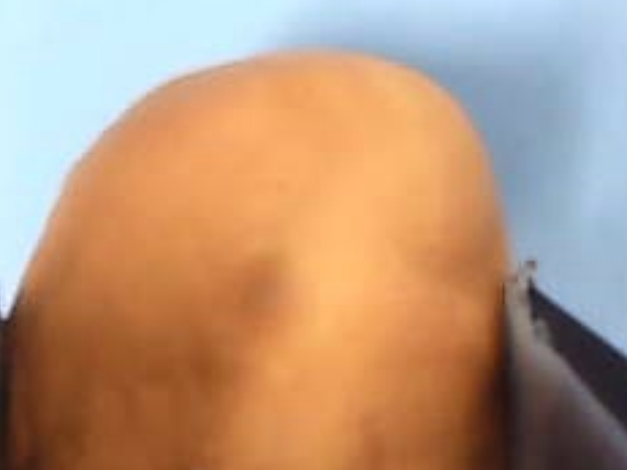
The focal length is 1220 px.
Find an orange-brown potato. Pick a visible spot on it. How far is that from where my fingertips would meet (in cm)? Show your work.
Where the fingertips would meet: at (254, 319), depth: about 13.4 cm
Orange-brown potato: at (253, 438), depth: about 10.2 cm
Forward = object depth - fingertip depth = 10.2 - 13.4 = -3.2 cm
Right of the fingertips: about 0.0 cm
Down from the fingertips: about 0.4 cm
Straight-line distance = sqrt(forward^2 + right^2 + down^2) = sqrt((-3.2)^2 + 0.0^2 + 0.4^2) = 3.2 cm
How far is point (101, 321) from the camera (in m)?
0.112
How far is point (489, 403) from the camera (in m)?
0.119
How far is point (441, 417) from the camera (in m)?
0.112
